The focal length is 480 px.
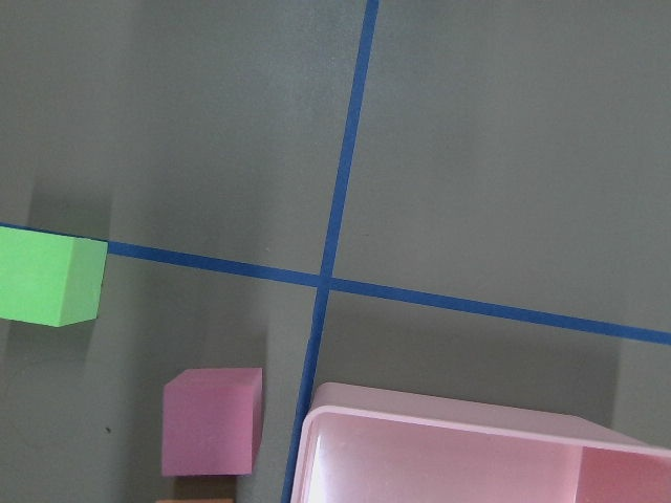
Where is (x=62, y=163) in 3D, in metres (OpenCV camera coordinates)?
(-0.217, -0.068, 0.383)

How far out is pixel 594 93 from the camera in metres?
0.410

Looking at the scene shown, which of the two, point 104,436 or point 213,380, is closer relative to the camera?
point 213,380

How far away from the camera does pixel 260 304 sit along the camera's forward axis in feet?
1.279

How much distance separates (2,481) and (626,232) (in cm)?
54.4

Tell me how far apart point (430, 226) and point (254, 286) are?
15.2cm

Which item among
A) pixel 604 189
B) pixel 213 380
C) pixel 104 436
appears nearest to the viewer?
pixel 213 380

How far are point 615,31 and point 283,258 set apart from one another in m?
0.343

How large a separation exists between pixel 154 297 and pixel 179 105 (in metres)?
0.155

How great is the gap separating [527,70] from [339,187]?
18.8 centimetres

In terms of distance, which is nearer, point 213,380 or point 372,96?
point 213,380

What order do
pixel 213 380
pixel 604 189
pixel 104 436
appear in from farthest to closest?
pixel 604 189 → pixel 104 436 → pixel 213 380

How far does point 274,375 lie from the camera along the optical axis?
38.9 cm

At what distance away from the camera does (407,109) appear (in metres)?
0.400

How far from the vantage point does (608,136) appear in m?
0.410

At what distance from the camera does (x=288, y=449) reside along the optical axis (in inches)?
15.29

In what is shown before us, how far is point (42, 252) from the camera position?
32.2 cm

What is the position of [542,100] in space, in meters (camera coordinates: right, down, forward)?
(0.174, -0.126, 0.407)

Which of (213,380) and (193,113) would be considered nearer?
(213,380)

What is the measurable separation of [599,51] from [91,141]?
428mm

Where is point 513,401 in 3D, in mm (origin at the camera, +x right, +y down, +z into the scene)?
(147, 126, 400)

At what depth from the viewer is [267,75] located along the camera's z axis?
394 mm

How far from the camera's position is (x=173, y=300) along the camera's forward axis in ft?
1.266
